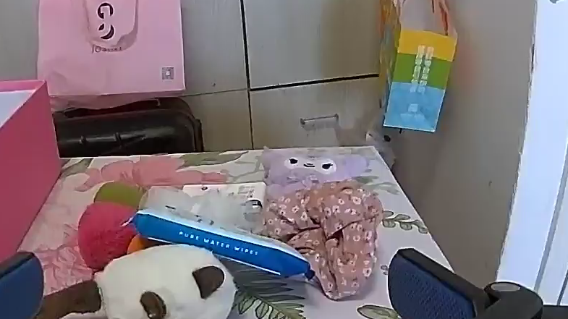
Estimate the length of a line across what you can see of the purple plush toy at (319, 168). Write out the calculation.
True size ≈ 10.2 cm
Edge pixels: (266, 174), (369, 163)
Apparent size = √((369 − 266)² + (174 − 163)²) = 104 px
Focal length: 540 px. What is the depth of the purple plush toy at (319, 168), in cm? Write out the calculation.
Distance = focal length × true size / apparent size = 540 × 10.2 / 104 = 53.0 cm
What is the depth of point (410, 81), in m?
0.895
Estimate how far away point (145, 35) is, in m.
1.107
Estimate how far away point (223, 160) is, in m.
0.599
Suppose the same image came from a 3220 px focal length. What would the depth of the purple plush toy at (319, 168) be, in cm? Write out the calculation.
Distance = focal length × true size / apparent size = 3220 × 10.2 / 104 = 315.8 cm
